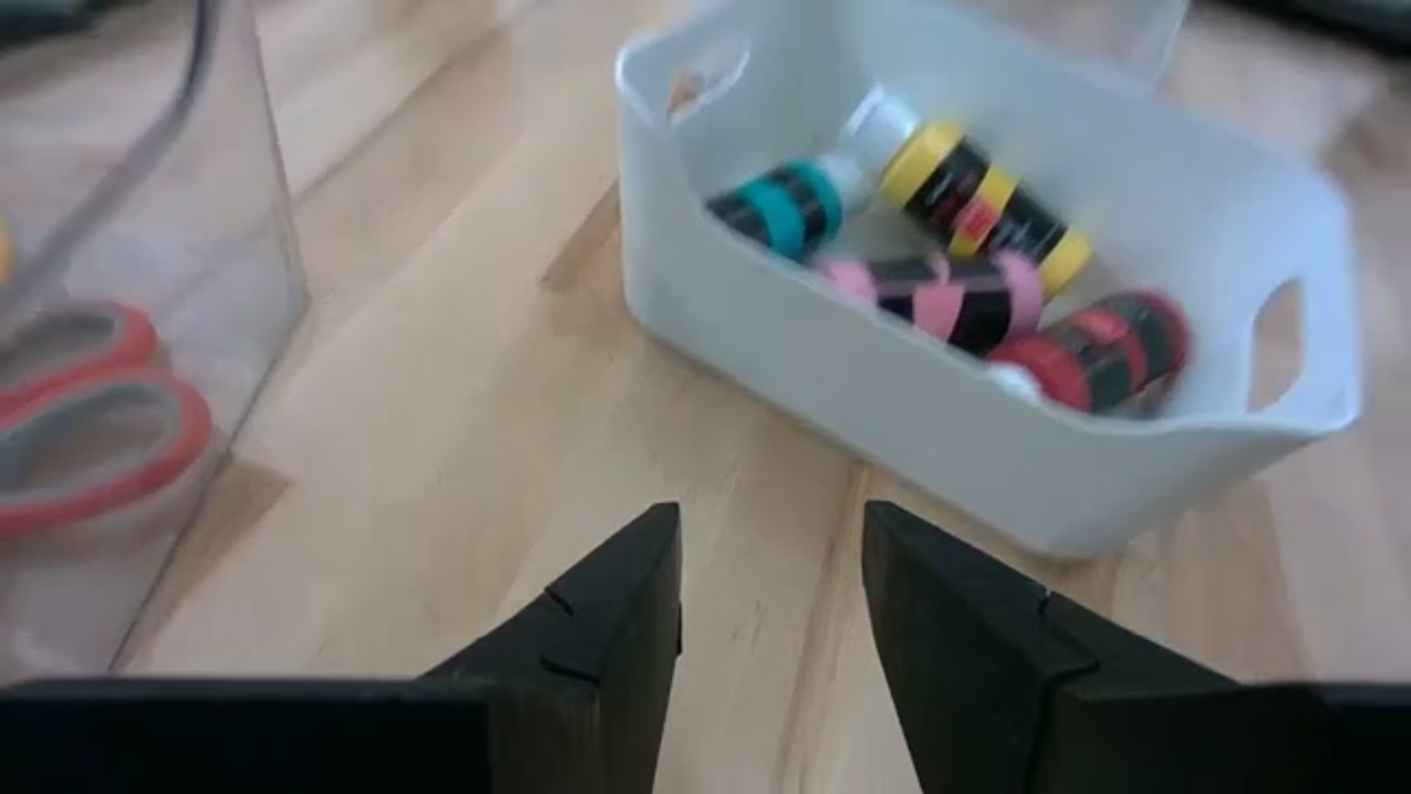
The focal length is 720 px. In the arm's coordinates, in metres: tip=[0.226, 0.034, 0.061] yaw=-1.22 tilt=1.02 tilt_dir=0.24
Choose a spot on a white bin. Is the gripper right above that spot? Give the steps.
White bin: at (1213, 221)
Where the gripper would land: (698, 683)
Gap right in the picture ≈ 0.167 m
Gap up in the picture ≈ 0.141 m
Picture right, in the arm's axes = (cos(yaw), sin(yaw)) = (cos(-1.22), sin(-1.22)) = (0.344, -0.939)
Picture up, in the arm's axes = (-sin(yaw), cos(yaw)) = (0.939, 0.344)
Move = gap right × picture right + gap up × picture up = 0.167 × (0.344, -0.939) + 0.141 × (0.939, 0.344) = (0.190, -0.108) m
Target = tip + move = (0.226, 0.034) + (0.190, -0.108) = (0.416, -0.074) m
Distance to move = √(0.190² + (-0.108)²) = 0.219 m
Lined up (within 0.02 m)? 0.219 ≥ 0.02, so no
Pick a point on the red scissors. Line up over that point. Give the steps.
Red scissors: at (80, 373)
Where the gripper would land: (698, 683)
Gap right in the picture ≈ -0.162 m
Gap up in the picture ≈ 0.066 m
Picture right, in the arm's axes = (cos(yaw), sin(yaw)) = (cos(-1.22), sin(-1.22)) = (0.344, -0.939)
Picture up, in the arm's axes = (-sin(yaw), cos(yaw)) = (0.939, 0.344)
Move = gap right × picture right + gap up × picture up = -0.162 × (0.344, -0.939) + 0.066 × (0.939, 0.344) = (0.006, 0.175) m
Target = tip + move = (0.226, 0.034) + (0.006, 0.175) = (0.232, 0.209) m
Distance to move = √(0.006² + 0.175²) = 0.175 m
Lined up before moving (within 0.02 m)? 0.175 ≥ 0.02, so no
